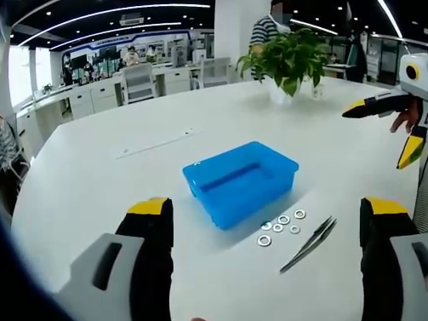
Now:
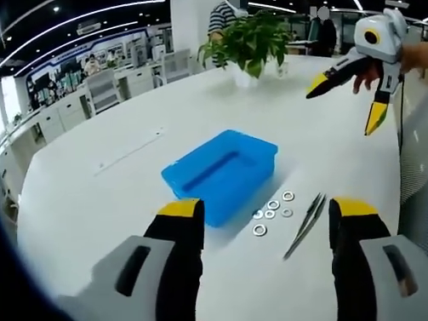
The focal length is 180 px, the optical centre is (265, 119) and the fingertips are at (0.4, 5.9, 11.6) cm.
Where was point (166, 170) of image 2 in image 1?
[188, 168]
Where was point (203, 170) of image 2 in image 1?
[224, 175]
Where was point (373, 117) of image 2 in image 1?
[407, 150]
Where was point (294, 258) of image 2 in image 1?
[291, 272]
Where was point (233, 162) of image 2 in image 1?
[254, 172]
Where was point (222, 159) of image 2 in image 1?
[244, 168]
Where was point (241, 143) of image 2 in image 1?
[264, 156]
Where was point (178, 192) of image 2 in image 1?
[195, 191]
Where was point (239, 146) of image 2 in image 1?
[262, 158]
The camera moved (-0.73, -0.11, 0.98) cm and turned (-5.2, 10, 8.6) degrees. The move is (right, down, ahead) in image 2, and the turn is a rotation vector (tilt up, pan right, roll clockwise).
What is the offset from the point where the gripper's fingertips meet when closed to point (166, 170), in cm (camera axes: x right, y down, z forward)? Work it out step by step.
Match in image 1: (188, 168)
Lens distortion: too large to triangulate
Depth ≈ 25.0 cm
Right of the camera ≈ -16.0 cm
Down from the camera ≈ 8.2 cm
Offset = (right, down, depth) - fingertips = (-16.0, 8.2, 25.0) - (0.4, 5.9, 11.6) = (-16.4, 2.3, 13.4) cm
Would closing now pinch that exact spot? no
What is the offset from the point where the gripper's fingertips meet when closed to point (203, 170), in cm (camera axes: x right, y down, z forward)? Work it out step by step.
Match in image 1: (224, 175)
Lens distortion: small
Without the rotation = (224, 175) rotated by (5.2, -10, -8.6) degrees = (199, 168)
Disparity in x = 199 - 203 = -4 px, too small to triangulate
Depth ≈ 31.3 cm
Right of the camera ≈ -11.6 cm
Down from the camera ≈ 9.5 cm
Offset = (right, down, depth) - fingertips = (-11.6, 9.5, 31.3) - (0.4, 5.9, 11.6) = (-12.0, 3.6, 19.7) cm
Would closing now pinch that exact spot? no
